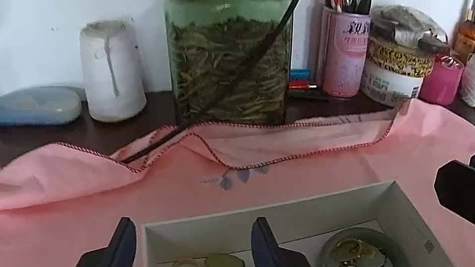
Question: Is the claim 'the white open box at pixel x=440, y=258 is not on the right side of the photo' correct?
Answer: no

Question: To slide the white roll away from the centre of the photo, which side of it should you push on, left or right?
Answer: right

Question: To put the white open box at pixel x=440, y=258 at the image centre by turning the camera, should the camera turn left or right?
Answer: right

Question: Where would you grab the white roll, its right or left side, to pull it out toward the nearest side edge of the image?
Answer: left

